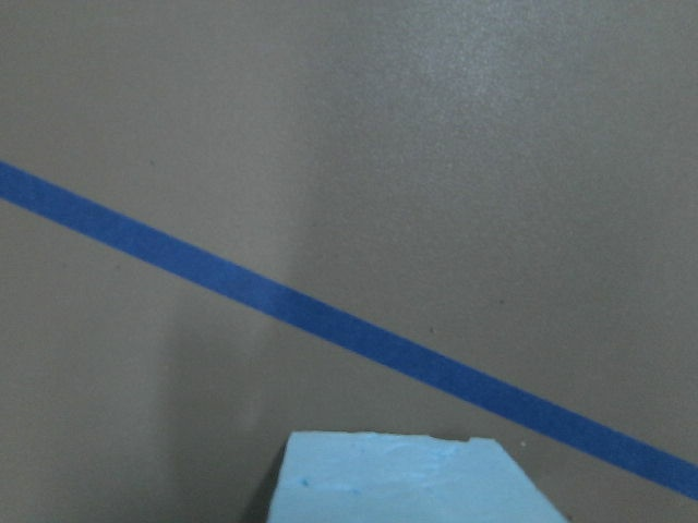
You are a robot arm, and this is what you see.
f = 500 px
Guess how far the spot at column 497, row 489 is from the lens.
113 mm
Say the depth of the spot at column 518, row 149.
148 mm
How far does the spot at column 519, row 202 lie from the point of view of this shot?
149 mm
